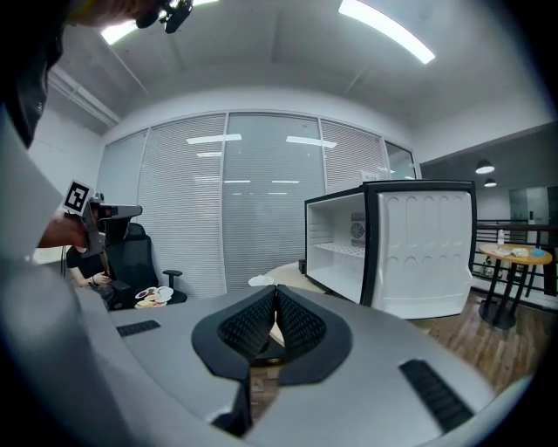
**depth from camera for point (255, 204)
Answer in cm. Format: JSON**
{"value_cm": 130.5}

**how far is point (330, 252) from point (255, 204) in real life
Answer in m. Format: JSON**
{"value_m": 0.840}

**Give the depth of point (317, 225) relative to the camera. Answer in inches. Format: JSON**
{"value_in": 30.5}

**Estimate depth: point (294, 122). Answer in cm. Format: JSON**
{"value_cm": 135.9}

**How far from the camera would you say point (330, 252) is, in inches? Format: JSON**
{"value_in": 32.0}

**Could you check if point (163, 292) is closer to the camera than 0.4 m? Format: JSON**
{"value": false}

